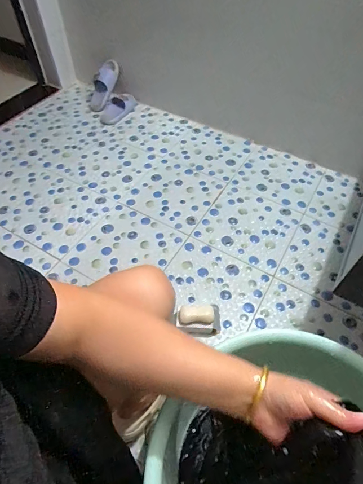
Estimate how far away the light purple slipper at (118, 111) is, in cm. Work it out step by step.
Edges: (100, 121), (132, 96)
Physical size across the view ≈ 19.5 cm
Size in pixels = sqrt((132 - 100)^2 + (121 - 96)^2) = 41 px
Focal length ≈ 320 px
Depth = focal length * physical size / size in pixels = 320 * 19.5 / 41 = 152.2 cm
